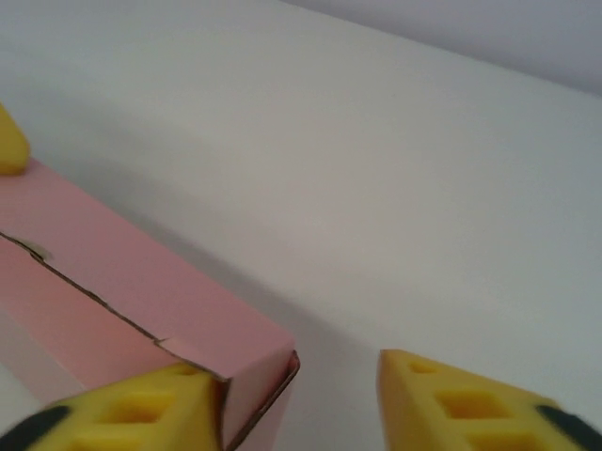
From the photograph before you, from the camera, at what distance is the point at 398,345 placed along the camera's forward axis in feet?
0.723

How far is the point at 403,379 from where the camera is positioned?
7.4 cm

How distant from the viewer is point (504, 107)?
0.433 meters

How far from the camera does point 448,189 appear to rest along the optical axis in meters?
0.322

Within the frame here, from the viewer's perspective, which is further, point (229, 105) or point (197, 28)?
point (197, 28)

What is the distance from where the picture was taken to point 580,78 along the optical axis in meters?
0.503

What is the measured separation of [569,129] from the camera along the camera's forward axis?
0.417m

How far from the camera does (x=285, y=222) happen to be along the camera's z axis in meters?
0.276

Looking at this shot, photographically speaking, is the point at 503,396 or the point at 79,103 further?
the point at 79,103

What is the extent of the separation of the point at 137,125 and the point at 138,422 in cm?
31.6

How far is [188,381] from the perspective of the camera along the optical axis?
2.88 inches

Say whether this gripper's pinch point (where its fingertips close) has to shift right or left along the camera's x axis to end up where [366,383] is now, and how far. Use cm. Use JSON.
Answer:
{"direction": "right", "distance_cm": 3.4}

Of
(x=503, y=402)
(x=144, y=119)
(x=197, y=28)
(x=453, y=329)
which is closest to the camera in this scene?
(x=503, y=402)

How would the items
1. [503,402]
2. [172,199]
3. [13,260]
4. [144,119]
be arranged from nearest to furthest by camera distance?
[503,402]
[13,260]
[172,199]
[144,119]

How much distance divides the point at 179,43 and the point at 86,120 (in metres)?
0.181

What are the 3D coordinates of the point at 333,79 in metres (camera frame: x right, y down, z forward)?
(0.036, -0.172, 0.431)

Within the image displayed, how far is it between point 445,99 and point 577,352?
30.6 centimetres

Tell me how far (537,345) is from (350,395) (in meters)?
0.128

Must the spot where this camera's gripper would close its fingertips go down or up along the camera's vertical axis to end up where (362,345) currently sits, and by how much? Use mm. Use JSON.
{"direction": "down", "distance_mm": 36}

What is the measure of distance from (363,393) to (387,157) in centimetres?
21.6

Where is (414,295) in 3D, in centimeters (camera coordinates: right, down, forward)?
(7.5, 4.7, 24.5)

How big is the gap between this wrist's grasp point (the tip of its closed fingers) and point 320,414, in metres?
0.116

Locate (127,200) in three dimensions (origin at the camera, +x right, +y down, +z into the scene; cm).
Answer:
(-13.1, -1.8, 27.2)

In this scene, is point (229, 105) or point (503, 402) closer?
point (503, 402)

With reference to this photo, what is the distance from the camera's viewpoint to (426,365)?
0.081 meters

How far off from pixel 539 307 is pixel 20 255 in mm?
289

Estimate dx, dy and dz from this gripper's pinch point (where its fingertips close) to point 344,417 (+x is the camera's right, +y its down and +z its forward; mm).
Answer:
(21, 65, 97)
